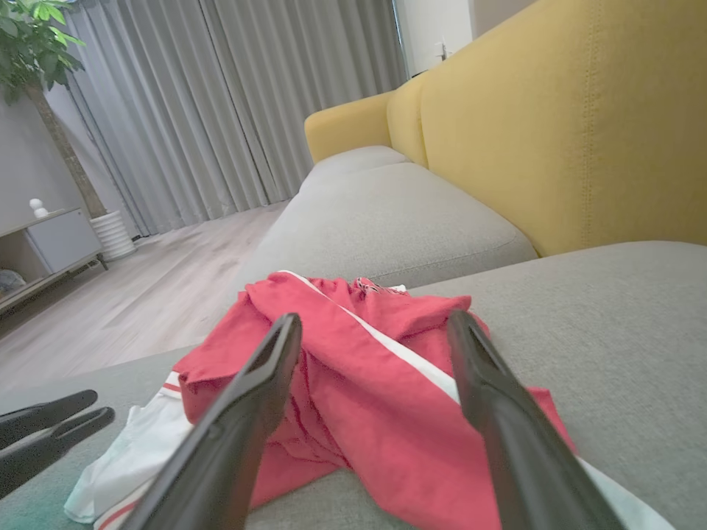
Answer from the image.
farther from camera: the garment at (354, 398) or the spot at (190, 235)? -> It's the spot at (190, 235).
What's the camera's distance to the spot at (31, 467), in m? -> Around 0.18 meters.
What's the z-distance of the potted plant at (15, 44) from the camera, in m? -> Maybe 2.50 meters.
